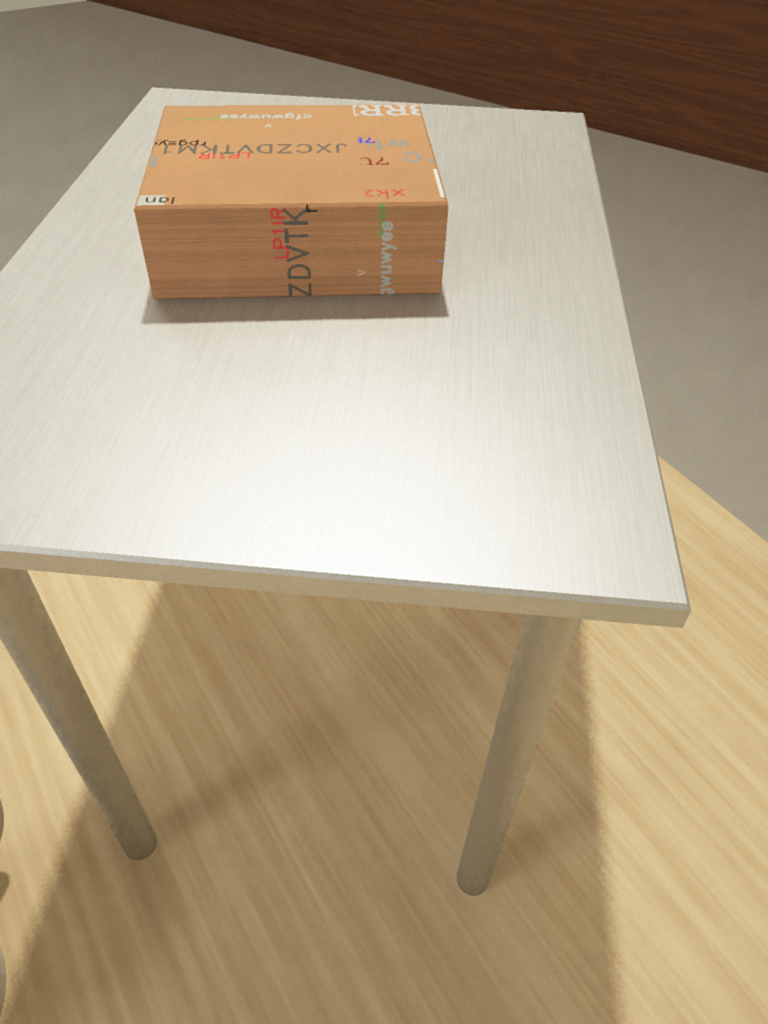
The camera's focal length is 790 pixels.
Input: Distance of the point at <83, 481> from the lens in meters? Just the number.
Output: 0.178
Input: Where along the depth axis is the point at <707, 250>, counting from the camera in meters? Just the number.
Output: 2.280
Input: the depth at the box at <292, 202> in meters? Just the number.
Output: 0.212
